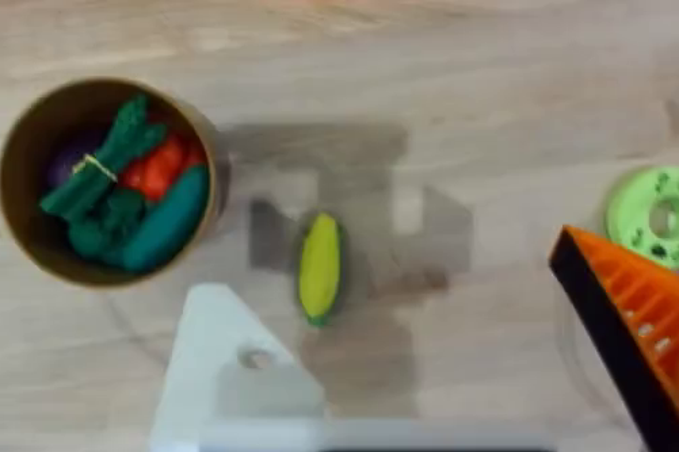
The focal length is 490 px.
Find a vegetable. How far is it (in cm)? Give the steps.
Location: (319, 265)
Endpoints: (316, 325), (323, 211)
Apparent size = √((323 − 316)² + (325 − 211)²) = 114 px
True size ≈ 9.6 cm
Depth = focal length × true size ÷ apparent size = 490 × 9.6 ÷ 114 = 41.3 cm
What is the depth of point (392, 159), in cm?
43.7
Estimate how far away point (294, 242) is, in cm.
43.2
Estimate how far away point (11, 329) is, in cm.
41.9
